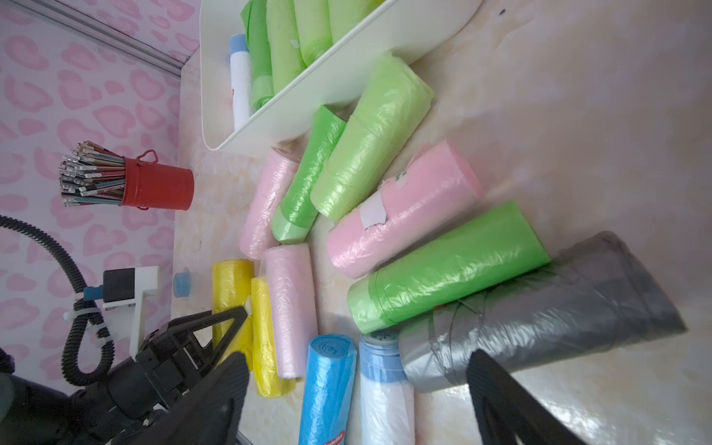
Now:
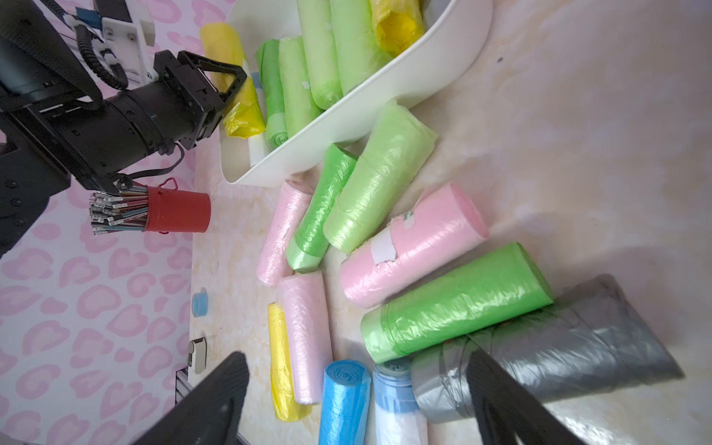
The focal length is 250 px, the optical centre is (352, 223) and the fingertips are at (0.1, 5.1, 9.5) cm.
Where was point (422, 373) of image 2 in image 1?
[411, 341]
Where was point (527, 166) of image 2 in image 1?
[527, 124]
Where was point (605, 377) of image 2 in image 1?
[604, 333]
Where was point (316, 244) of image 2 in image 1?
[303, 214]
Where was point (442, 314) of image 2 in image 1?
[434, 277]
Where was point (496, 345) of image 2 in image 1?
[490, 307]
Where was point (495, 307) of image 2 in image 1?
[490, 267]
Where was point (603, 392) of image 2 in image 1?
[600, 351]
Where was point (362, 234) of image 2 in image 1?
[351, 200]
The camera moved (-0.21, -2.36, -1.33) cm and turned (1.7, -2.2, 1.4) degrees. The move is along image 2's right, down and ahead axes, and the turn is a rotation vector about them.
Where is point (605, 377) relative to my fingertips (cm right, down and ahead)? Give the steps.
Match in image 1: (604, 333)
Lens distortion: small, but non-square pixels can throw off triangulation
Depth by eye ≈ 12.9 cm
Right of the camera ≈ 13.1 cm
Down from the camera ≈ 7.4 cm
From the fingertips = (right, down, depth) - fingertips = (13.1, 7.4, 12.9) - (0.1, 5.1, 9.5) = (13.0, 2.3, 3.4) cm
Between the fingers? no
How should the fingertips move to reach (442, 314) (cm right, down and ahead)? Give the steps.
Match in image 1: (434, 277)
Lens distortion: small, but non-square pixels can throw off triangulation
Depth by eye ≈ 18.5 cm
Right of the camera ≈ 6.7 cm
Down from the camera ≈ 6.3 cm
From the fingertips = (right, down, depth) - fingertips = (6.7, 6.3, 18.5) - (0.1, 5.1, 9.5) = (6.6, 1.2, 9.0) cm
Between the fingers? no
